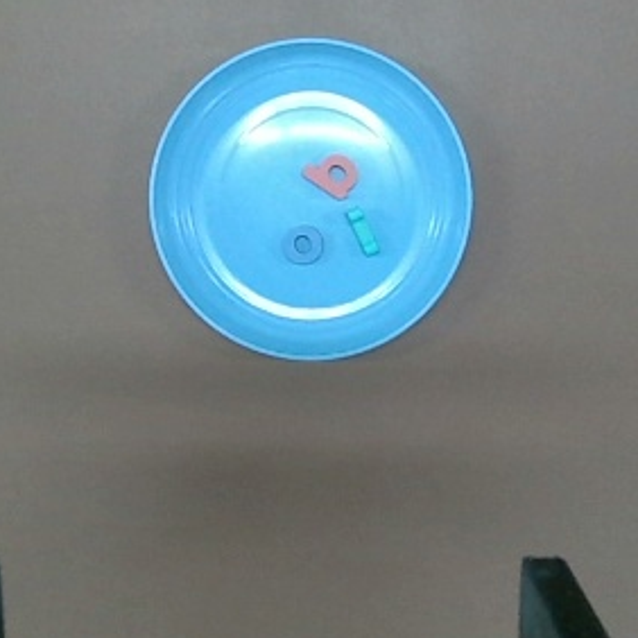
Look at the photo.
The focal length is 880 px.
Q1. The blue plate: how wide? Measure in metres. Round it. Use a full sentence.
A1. For the blue plate, the width is 0.20 m.

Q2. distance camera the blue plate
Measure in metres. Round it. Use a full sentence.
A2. Relative to the camera, the blue plate sits at a depth of 0.56 m.

